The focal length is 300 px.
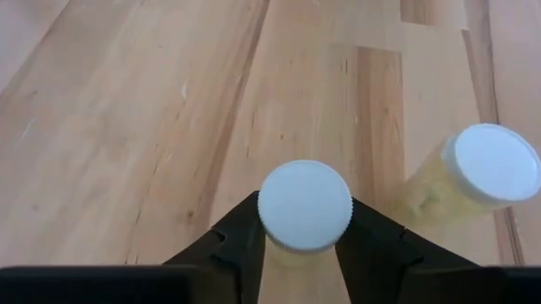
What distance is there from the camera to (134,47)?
0.193m

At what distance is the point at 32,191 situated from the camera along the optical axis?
0.490ft

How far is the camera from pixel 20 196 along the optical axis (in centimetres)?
14.8

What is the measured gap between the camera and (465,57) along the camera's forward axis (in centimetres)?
18.9

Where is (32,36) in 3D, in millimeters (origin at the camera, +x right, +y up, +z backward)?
(-157, 76, -197)

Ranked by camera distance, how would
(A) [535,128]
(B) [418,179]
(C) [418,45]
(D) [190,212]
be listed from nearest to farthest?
(B) [418,179]
(D) [190,212]
(A) [535,128]
(C) [418,45]

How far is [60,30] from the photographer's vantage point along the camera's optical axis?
20.0cm

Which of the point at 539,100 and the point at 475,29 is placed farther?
the point at 475,29

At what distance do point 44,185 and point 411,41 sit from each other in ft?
0.756

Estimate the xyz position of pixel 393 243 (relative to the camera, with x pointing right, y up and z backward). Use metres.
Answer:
(0.028, -0.020, -0.066)

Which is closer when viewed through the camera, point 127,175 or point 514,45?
point 127,175

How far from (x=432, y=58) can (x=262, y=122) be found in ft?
0.390

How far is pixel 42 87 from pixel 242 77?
4.68 inches

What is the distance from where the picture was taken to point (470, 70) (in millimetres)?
184

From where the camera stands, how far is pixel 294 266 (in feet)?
0.437

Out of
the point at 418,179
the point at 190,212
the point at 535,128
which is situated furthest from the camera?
the point at 535,128

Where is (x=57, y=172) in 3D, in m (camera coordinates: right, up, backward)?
(-0.109, -0.011, -0.154)

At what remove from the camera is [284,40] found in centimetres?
19.6

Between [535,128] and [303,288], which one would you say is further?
[535,128]

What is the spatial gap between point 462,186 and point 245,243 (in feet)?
0.225

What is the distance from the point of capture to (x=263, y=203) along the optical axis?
0.084 meters

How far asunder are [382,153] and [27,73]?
0.705 ft

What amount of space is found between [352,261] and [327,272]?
0.053 meters
